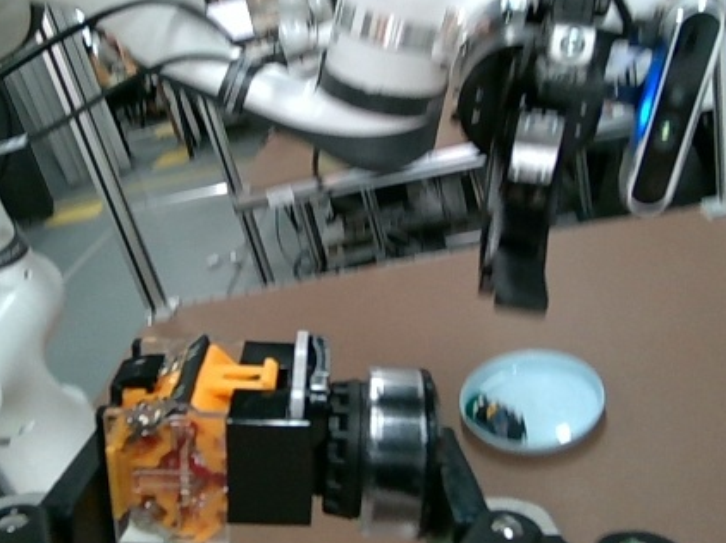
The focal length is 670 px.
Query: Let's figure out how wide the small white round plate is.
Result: 18.1cm.
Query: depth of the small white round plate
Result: 87.2cm.
